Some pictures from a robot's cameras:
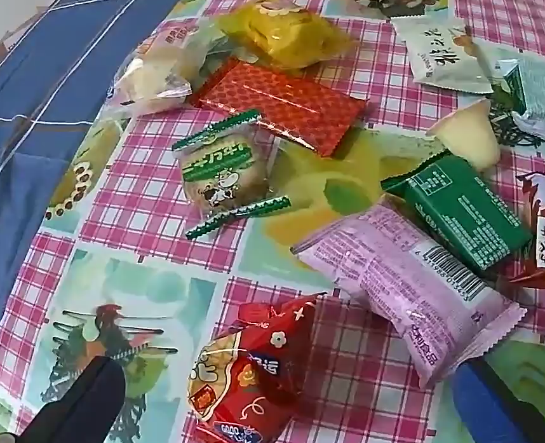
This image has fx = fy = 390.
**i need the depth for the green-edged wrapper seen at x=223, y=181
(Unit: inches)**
9.0 inches

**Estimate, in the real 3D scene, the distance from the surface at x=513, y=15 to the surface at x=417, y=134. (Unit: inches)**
7.9 inches

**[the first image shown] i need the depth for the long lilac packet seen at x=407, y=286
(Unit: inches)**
6.3 inches

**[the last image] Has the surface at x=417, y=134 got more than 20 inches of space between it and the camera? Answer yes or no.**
no

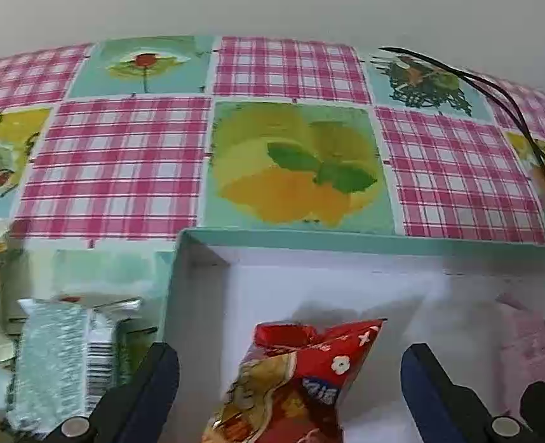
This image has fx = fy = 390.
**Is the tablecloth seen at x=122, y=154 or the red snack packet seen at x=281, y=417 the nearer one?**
the red snack packet

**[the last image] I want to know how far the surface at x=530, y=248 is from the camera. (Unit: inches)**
7.7 inches

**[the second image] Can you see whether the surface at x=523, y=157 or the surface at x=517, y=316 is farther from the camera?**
the surface at x=523, y=157

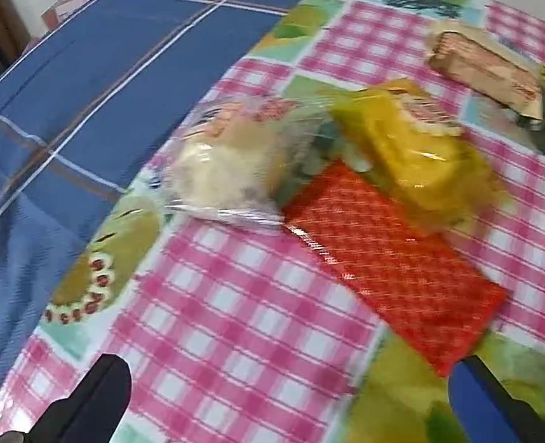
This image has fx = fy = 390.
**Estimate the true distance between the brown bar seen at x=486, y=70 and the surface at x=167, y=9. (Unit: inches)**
12.4 inches

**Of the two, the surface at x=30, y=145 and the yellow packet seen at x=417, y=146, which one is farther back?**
the surface at x=30, y=145

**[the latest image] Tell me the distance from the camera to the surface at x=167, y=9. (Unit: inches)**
14.2 inches

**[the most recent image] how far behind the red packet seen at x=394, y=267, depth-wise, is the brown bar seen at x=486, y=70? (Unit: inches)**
1.6 inches

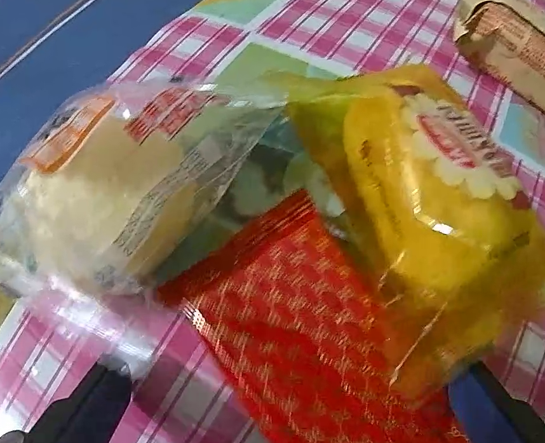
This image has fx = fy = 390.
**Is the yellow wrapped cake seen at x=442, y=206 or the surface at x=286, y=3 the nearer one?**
the yellow wrapped cake seen at x=442, y=206

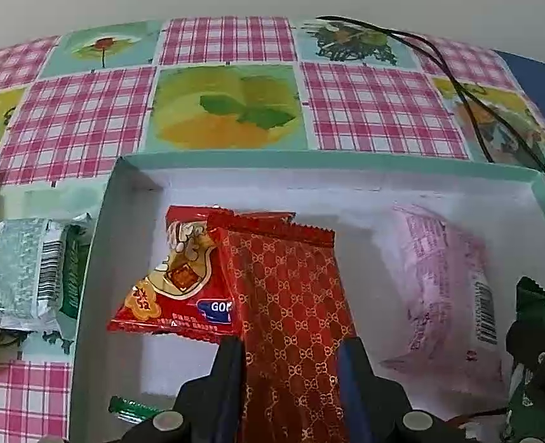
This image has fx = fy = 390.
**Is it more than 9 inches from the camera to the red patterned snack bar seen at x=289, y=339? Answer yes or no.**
no

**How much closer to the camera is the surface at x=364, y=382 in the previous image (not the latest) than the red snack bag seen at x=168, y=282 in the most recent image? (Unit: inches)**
1.9 inches

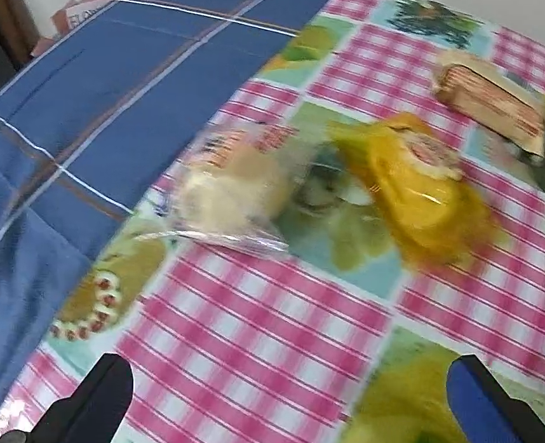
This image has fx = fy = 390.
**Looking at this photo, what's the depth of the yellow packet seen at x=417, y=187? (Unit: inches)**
7.3 inches

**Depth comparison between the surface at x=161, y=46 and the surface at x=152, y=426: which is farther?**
the surface at x=161, y=46

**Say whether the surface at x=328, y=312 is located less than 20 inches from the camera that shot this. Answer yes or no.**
yes

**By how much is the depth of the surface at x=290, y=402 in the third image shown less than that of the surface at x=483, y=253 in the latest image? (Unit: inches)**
1.7 inches

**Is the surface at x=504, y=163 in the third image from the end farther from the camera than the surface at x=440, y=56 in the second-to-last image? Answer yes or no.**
no

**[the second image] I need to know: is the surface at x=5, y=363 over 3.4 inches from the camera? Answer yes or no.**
yes

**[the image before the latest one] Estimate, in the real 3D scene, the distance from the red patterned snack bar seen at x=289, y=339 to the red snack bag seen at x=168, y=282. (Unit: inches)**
2.1 inches

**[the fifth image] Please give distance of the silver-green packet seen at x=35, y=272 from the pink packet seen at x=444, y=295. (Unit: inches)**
8.0 inches

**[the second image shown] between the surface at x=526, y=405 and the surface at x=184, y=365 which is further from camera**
the surface at x=184, y=365

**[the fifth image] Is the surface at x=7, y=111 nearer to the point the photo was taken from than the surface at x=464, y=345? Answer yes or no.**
no

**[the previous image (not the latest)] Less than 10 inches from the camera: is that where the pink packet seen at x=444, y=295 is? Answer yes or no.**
yes

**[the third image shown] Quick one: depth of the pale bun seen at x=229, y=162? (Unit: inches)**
7.2 inches

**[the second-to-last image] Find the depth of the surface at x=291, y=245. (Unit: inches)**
6.3 inches

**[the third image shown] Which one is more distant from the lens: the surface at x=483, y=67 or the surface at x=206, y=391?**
the surface at x=483, y=67

